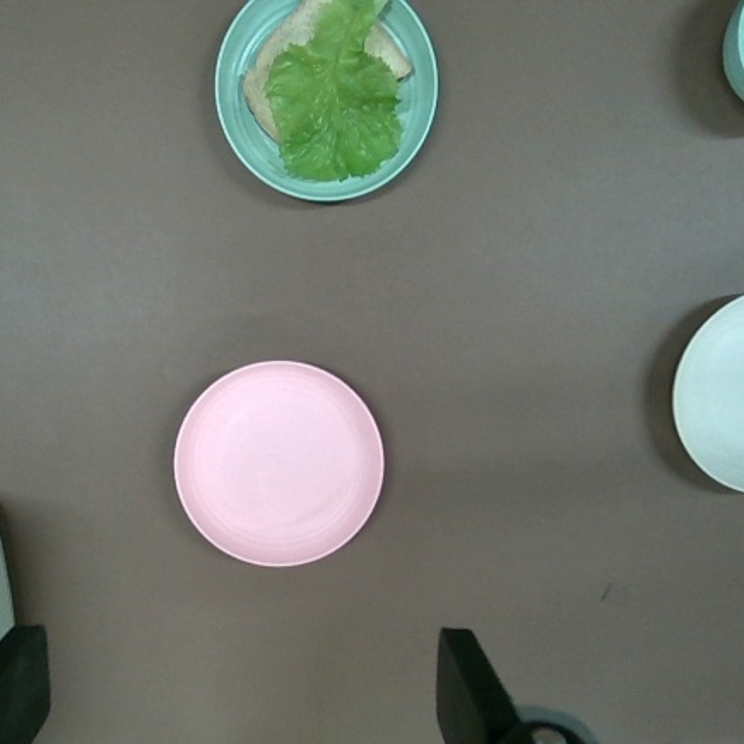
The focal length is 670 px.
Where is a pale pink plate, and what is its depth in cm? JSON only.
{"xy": [281, 457], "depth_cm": 64.9}
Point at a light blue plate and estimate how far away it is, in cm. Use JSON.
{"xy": [247, 149], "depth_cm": 59.5}
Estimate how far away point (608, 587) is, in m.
0.667
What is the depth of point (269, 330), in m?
0.634
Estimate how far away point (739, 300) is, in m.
0.603
